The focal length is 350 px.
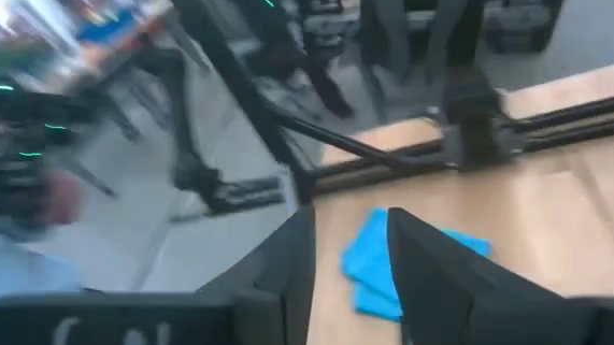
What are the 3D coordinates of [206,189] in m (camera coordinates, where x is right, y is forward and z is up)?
(-0.233, 0.825, -0.040)

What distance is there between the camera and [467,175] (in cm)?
63.1

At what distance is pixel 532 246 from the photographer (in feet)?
1.592

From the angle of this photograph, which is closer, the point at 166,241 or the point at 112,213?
the point at 166,241

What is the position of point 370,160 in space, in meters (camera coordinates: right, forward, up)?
(0.129, 0.707, 0.024)

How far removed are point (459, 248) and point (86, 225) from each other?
3587 millimetres

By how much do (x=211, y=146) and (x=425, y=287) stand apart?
123.15 inches

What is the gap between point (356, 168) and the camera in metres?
0.762

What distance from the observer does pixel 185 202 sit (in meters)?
2.599

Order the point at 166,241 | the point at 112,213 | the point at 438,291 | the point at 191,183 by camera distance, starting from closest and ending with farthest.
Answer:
the point at 438,291
the point at 191,183
the point at 166,241
the point at 112,213

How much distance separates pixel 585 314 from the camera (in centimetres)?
3.8

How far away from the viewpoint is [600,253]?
0.439m

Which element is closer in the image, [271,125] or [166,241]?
[271,125]

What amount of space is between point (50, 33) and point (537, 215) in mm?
4477

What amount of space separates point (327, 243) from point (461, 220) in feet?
0.804

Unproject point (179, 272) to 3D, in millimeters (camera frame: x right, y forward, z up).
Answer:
(-746, 2060, -585)

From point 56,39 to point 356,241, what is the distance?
4.206 meters

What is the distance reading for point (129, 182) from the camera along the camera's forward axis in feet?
10.941

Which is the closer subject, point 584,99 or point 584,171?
point 584,171

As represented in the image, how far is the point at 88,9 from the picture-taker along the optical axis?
3.663 m

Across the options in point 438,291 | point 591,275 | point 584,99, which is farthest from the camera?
point 584,99

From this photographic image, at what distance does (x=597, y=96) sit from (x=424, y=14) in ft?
1.930

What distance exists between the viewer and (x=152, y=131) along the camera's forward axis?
410.1 cm
